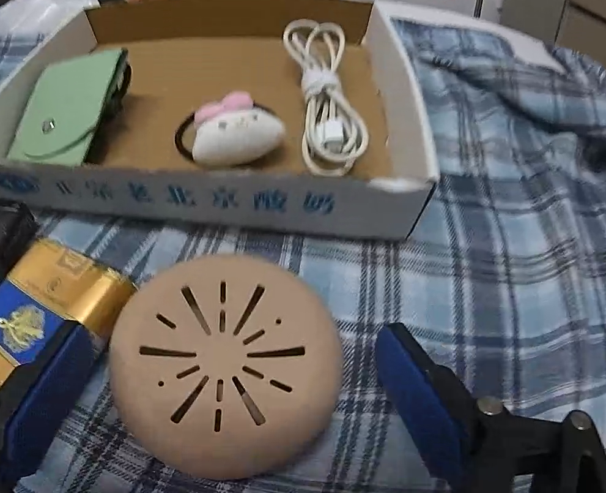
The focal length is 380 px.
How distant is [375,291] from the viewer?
152 millimetres

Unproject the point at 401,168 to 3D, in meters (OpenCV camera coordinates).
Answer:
(0.048, -0.036, 0.173)

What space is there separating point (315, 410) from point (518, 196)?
16.0 cm

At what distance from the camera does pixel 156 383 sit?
0.357 ft

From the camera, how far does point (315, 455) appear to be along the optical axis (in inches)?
4.53

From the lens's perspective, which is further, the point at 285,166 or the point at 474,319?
the point at 285,166

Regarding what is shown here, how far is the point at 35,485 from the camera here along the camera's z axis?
93 millimetres

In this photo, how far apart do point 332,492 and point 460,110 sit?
229 millimetres

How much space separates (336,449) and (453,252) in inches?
3.89

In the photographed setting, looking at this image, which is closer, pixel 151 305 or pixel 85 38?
pixel 151 305

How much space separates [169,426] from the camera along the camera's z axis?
0.102 metres

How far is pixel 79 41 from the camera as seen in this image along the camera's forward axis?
0.749 feet

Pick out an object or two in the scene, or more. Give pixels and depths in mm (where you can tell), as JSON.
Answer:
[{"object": "shallow cardboard box", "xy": [194, 198], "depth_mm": 145}, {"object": "gold box", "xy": [35, 320], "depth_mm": 113}, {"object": "green pouch", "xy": [65, 112], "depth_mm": 171}, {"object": "pink-and-white plush hair tie", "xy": [237, 130]}, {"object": "white cable", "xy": [326, 100]}]

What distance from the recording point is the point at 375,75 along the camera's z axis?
232mm

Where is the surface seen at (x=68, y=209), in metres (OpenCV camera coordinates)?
(-0.114, -0.017, 0.158)

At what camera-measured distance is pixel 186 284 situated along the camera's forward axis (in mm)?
128

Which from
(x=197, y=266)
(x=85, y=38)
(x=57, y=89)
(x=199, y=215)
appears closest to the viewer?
(x=197, y=266)

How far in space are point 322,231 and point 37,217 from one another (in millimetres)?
147
